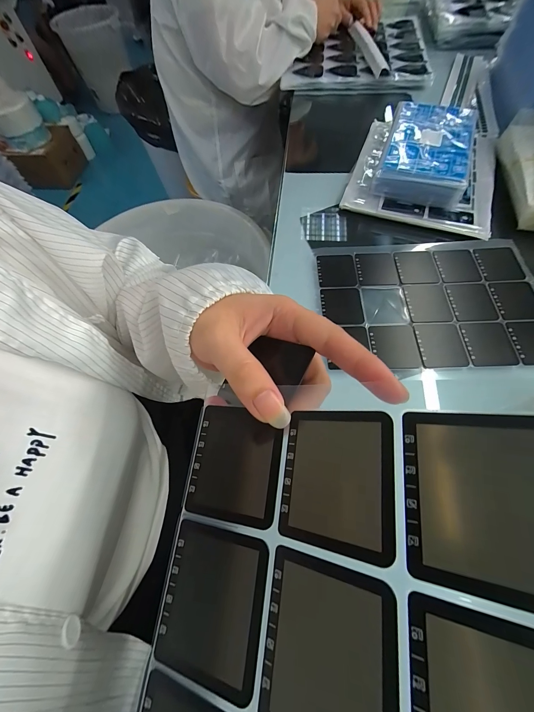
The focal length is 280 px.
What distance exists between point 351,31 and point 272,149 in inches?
12.25

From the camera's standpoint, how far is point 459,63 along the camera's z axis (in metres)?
0.618

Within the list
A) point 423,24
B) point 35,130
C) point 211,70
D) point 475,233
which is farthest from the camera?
point 35,130

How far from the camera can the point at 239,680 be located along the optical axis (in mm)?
112

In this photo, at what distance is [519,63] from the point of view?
1.566 feet

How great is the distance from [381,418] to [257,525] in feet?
0.248

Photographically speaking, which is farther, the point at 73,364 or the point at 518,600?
the point at 73,364

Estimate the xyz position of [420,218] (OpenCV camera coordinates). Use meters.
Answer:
(0.218, -0.195, 0.400)

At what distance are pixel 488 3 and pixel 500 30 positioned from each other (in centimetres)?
15.3

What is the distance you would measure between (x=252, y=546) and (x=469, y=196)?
528 millimetres

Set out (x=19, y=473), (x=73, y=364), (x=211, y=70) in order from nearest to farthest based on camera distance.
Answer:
(x=19, y=473) → (x=73, y=364) → (x=211, y=70)

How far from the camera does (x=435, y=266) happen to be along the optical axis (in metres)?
0.372

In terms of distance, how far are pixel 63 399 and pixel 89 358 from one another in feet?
0.116

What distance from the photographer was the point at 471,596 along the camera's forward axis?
8.5 cm

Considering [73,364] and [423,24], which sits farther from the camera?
[423,24]

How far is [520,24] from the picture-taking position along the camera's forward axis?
491mm

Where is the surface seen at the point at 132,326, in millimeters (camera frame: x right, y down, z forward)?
(-119, -26, 249)

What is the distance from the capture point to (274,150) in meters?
0.895

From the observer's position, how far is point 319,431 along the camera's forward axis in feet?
0.439

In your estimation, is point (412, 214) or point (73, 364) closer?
point (73, 364)

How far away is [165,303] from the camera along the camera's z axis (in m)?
0.173

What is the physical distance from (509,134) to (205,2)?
0.604 meters

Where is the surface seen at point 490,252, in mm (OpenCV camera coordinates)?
(301, -139, 379)
